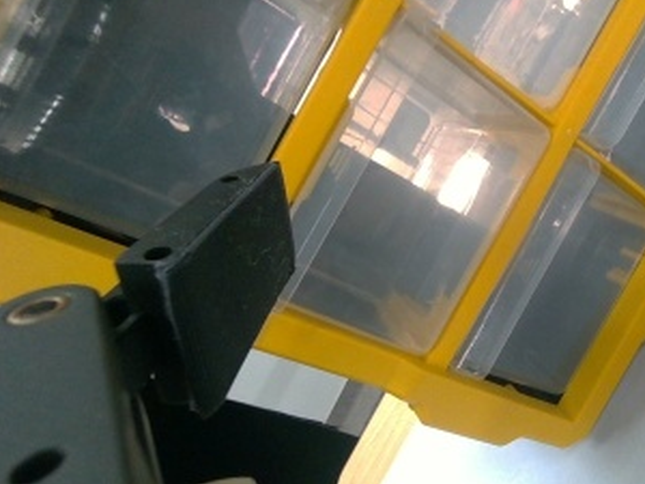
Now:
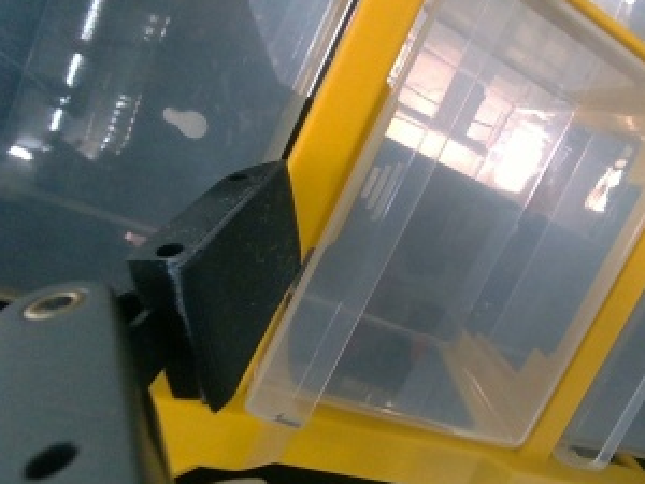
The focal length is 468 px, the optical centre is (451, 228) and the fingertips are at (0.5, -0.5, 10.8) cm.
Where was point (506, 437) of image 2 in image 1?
[416, 348]
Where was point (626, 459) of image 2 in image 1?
[506, 383]
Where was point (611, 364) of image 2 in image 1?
[491, 302]
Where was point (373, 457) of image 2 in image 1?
[326, 352]
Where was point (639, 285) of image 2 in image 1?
[512, 248]
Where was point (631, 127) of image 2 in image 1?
[512, 142]
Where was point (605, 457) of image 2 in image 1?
[487, 370]
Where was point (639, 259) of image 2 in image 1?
[510, 230]
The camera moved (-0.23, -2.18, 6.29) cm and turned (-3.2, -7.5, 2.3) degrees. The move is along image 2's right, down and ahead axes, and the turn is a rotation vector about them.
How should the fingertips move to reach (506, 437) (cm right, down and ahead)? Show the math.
Same point in image 1: (416, 348)
Lens distortion: small
With the camera's turn undone = (416, 348) rotated by (3.2, 7.5, -2.3) degrees = (482, 320)
Disparity in y = 320 − 437 = -117 px
Pixels from centre = 320 − 228 = 92 px
Depth = (focal length × move down − pixels from centre × move ahead) ÷ disparity = (468 × (-2.18) − 92 × 6.29) ÷ (-117) = (-1020.24 − 578.68) ÷ (-117) = -1598.92 ÷ (-117) = 13.7 cm
Right of the camera = (x − centre x) × depth ÷ focal length = (506 − 451) × 13.7 ÷ 468 = 1.6 cm
Down from the camera = (y − centre y) × depth ÷ focal length = (437 − 228) × 13.7 ÷ 468 = 6.1 cm
Offset = (right, down, depth) − fingertips = (1.6, 6.1, 13.7) − (0.5, -0.5, 10.8) = (1.1, 6.6, 2.9) cm
Between the fingers? no
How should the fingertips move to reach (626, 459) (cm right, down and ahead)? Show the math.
Same point in image 1: (506, 383)
Lens distortion: small
With the camera's turn undone = (506, 383) rotated by (3.2, 7.5, -2.3) degrees = (574, 354)
Disparity in y = 354 − 459 = -105 px
Pixels from centre = 354 − 228 = 126 px
Depth = (focal length × move down − pixels from centre × move ahead) ÷ disparity = (468 × (-2.18) − 126 × 6.29) ÷ (-105) = (-1020.24 − 792.54) ÷ (-105) = -1812.78 ÷ (-105) = 17.3 cm
Right of the camera = (x − centre x) × depth ÷ focal length = (626 − 451) × 17.3 ÷ 468 = 6.5 cm
Down from the camera = (y − centre y) × depth ÷ focal length = (459 − 228) × 17.3 ÷ 468 = 8.5 cm
Offset = (right, down, depth) − fingertips = (6.5, 8.5, 17.3) − (0.5, -0.5, 10.8) = (6.0, 9.0, 6.5) cm
Between the fingers? no
